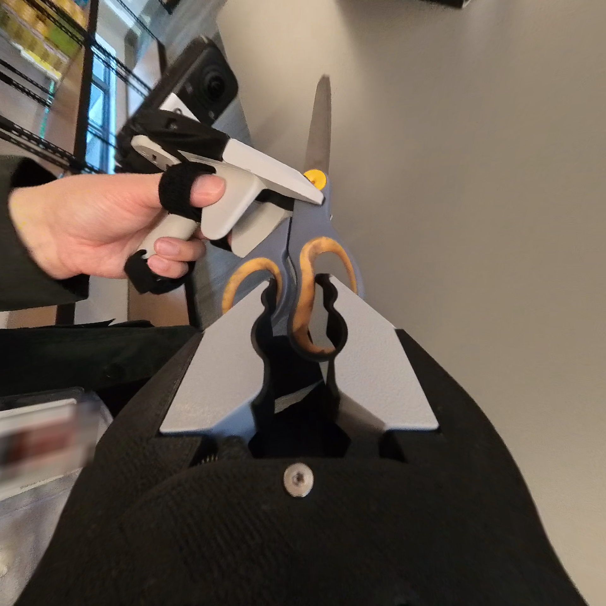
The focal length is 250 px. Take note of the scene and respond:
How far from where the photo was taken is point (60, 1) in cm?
181.5

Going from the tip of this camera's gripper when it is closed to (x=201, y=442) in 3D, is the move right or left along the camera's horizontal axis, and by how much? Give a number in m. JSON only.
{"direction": "left", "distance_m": 0.023}

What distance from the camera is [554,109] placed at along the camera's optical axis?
19.9cm

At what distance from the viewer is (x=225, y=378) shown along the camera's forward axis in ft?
0.250

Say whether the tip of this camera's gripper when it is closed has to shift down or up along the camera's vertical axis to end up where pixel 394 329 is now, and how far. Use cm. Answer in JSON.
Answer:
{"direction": "down", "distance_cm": 2.3}

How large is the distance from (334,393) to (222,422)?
3.1cm

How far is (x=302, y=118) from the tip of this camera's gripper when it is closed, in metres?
0.304

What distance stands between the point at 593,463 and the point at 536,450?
2.5cm

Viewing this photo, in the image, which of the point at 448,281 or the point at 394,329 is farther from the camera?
the point at 448,281

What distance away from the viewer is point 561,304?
0.570 ft

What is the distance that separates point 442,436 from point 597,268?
0.201 metres

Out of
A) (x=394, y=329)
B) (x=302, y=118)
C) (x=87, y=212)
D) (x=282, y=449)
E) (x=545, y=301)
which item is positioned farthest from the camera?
(x=302, y=118)

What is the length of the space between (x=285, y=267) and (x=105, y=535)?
0.126 meters

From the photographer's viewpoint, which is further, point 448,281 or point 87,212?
point 448,281

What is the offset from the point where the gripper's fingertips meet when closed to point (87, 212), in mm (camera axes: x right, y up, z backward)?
(-130, 42, -3)

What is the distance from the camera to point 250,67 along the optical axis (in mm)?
437

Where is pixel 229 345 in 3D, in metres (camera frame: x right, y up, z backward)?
(-0.026, -0.015, -0.089)

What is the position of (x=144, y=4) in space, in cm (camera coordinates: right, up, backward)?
(-200.9, 379.1, -322.6)

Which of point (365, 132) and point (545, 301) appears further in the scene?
point (365, 132)

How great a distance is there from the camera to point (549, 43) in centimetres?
21.0

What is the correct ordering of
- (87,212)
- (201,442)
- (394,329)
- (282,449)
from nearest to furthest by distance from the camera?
1. (201,442)
2. (394,329)
3. (87,212)
4. (282,449)

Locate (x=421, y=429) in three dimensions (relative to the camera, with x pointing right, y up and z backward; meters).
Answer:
(0.029, -0.031, -0.063)

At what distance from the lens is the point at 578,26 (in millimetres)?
202

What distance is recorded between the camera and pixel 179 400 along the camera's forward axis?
0.070 metres

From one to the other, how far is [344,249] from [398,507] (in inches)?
4.88

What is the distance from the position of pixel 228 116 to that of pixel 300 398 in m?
2.148

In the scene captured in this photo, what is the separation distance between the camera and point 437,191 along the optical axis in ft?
0.761
